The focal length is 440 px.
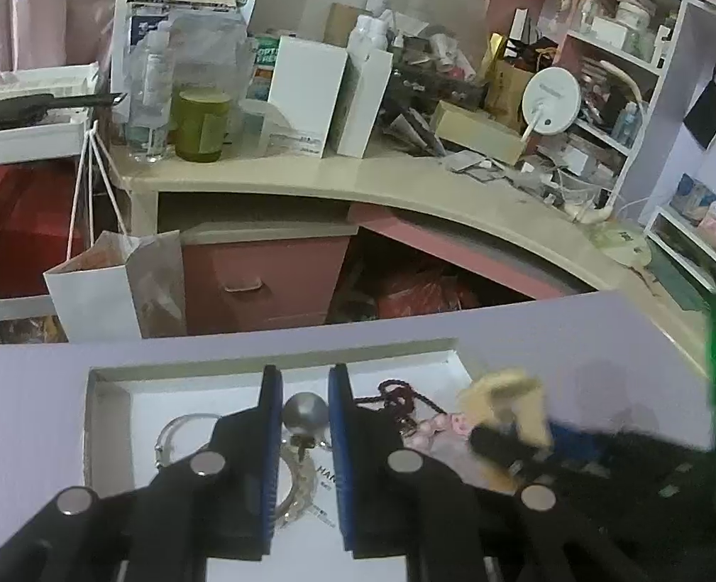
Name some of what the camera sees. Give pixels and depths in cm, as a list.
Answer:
- blurred watch [503, 403]: 22.7 cm
- paper bag [108, 292]: 47.8 cm
- tray [179, 373]: 27.7 cm
- cluttered cream desk [377, 179]: 71.4 cm

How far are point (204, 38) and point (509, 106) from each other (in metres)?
0.77

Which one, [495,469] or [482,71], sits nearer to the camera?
[495,469]

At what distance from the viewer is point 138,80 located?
474mm

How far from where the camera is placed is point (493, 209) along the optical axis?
0.76 metres

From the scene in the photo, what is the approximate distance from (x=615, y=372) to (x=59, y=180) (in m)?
0.82

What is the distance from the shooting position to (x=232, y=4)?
0.58 metres

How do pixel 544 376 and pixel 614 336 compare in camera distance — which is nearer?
pixel 544 376

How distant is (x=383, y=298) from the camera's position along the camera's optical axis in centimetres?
109.2

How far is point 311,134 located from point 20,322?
1.832 feet

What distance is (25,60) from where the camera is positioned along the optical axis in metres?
0.54

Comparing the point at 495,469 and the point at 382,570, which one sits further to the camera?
the point at 382,570

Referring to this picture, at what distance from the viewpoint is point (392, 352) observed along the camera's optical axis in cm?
35.3

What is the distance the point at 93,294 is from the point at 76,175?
0.493 feet

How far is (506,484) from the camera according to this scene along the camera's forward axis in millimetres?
196

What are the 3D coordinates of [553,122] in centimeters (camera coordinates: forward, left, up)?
(88.1, -45.8, 37.6)

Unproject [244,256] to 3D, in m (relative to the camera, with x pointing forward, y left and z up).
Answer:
(0.683, 0.182, 0.054)

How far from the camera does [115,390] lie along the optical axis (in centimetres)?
25.8
